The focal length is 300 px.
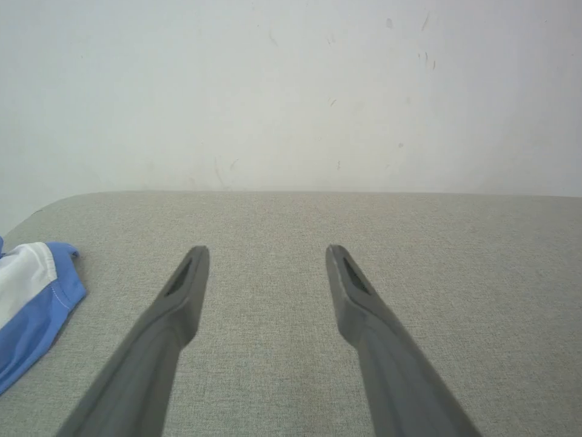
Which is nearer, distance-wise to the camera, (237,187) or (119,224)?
(119,224)

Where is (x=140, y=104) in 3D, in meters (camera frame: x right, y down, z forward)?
(-0.291, -0.221, 0.556)

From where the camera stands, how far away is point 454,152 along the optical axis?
2.114 ft

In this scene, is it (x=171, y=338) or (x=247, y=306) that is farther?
(x=247, y=306)

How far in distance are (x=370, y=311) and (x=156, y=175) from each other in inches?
26.19

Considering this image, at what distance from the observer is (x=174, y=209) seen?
0.442 m

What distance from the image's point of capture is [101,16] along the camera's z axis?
0.465 meters

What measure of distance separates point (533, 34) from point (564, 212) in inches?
12.81

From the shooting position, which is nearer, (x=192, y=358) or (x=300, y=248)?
(x=192, y=358)

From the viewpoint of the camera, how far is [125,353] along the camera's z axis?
0.203 ft

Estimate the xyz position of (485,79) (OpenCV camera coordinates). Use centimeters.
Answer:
(36.8, -26.2, 56.2)

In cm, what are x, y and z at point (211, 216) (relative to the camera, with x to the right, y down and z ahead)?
(-11.5, -0.3, 42.2)

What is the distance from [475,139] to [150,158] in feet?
2.265

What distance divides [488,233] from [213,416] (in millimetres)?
385

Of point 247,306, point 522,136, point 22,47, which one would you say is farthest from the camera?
point 522,136

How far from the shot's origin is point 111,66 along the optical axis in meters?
0.513

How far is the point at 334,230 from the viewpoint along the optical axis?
0.390 meters

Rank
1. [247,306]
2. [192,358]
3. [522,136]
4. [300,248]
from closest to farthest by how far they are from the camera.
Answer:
1. [192,358]
2. [247,306]
3. [300,248]
4. [522,136]

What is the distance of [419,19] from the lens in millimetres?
499

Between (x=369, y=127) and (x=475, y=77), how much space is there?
211 mm

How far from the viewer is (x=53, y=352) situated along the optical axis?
0.242 meters

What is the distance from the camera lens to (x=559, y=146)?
64.9 cm

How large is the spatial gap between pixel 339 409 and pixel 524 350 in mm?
169
